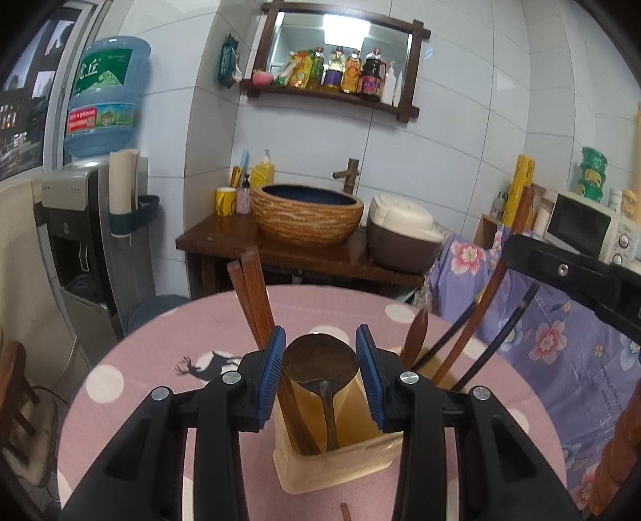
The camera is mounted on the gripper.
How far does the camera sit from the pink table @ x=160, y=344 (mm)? 318mm.
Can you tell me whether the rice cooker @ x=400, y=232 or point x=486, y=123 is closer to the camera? The rice cooker @ x=400, y=232.
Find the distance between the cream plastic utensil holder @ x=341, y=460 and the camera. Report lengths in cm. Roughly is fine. 12cm.
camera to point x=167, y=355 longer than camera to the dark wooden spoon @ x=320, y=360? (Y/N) Y.
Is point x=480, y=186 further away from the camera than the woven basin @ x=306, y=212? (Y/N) Y.
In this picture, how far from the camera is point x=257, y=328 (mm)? 132mm.
